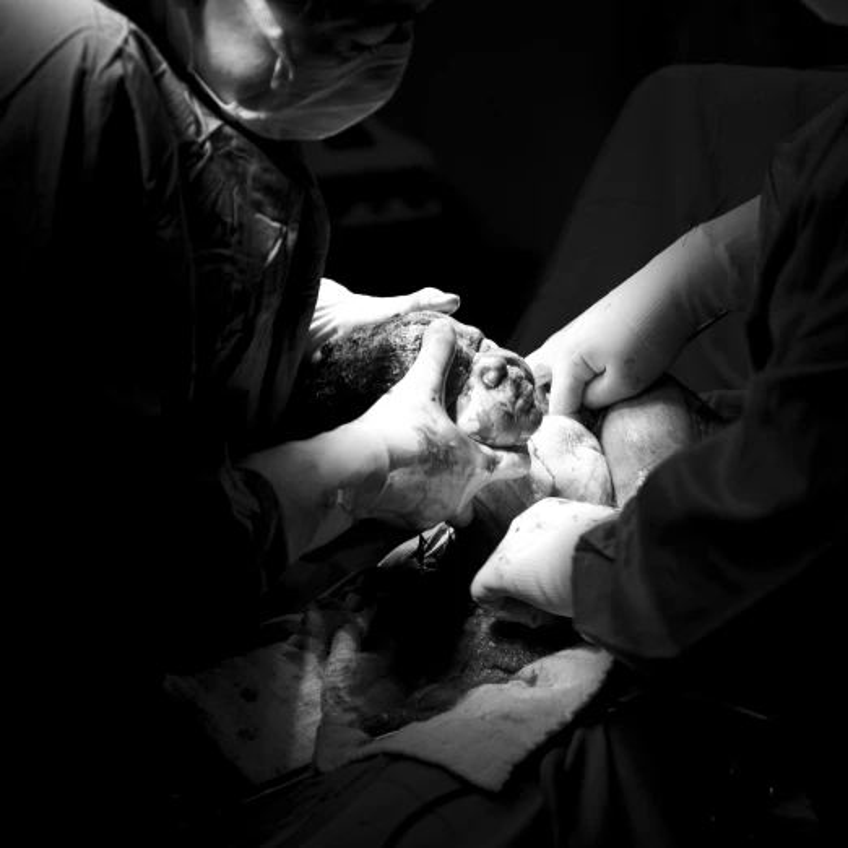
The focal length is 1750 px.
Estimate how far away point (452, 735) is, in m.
0.95
